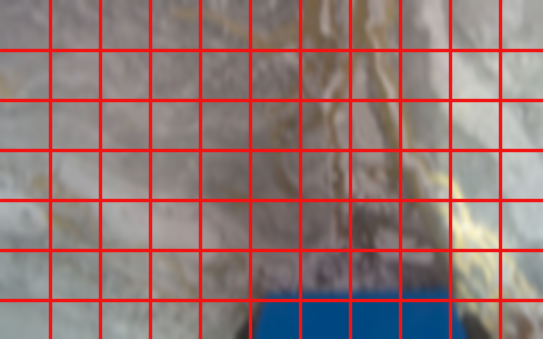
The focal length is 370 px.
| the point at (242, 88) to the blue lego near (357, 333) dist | 5.7 centimeters |
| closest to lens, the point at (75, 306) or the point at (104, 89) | the point at (104, 89) |
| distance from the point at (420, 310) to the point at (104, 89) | 8.4 centimeters |
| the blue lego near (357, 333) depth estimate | 8.5 centimeters |
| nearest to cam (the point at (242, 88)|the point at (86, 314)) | the point at (242, 88) |
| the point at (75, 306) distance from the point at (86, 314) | 0.3 centimeters |
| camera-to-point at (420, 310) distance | 8.6 centimeters |
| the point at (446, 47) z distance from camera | 7.1 centimeters |
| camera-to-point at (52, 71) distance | 8.7 centimeters |
